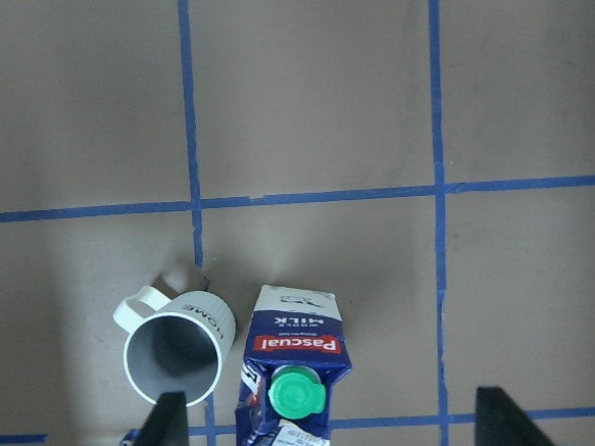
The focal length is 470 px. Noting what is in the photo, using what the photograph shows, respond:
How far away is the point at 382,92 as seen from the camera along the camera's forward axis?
1.531ft

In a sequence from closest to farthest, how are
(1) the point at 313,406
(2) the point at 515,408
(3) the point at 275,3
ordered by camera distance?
(2) the point at 515,408 → (1) the point at 313,406 → (3) the point at 275,3

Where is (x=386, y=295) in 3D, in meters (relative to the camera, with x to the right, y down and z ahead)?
(0.090, 0.074, 0.482)

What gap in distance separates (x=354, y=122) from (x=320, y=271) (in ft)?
0.499

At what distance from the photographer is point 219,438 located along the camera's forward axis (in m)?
0.496

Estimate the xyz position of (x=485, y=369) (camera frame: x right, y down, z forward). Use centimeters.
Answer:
(19.2, 15.1, 48.6)

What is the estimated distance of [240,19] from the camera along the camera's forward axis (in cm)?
46.3

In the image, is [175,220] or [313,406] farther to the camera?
[175,220]

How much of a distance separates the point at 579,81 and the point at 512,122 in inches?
2.94

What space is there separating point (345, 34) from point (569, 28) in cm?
21.6

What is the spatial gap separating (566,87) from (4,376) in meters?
0.641

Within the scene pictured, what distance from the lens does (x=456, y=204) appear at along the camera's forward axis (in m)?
0.474

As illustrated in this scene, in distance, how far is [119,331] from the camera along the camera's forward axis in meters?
0.488

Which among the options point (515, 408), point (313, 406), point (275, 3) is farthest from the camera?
point (275, 3)

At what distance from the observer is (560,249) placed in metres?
0.476

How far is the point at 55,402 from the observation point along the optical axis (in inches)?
19.44

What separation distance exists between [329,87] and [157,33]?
176 mm

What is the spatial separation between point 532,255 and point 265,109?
30.3cm

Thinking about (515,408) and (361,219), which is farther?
(361,219)

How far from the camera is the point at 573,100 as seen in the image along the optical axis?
465 mm

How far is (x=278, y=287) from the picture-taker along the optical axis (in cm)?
48.0

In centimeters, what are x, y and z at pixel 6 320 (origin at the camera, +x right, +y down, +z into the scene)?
(-30.2, 10.2, 48.8)

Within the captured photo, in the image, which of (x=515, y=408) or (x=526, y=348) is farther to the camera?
(x=526, y=348)
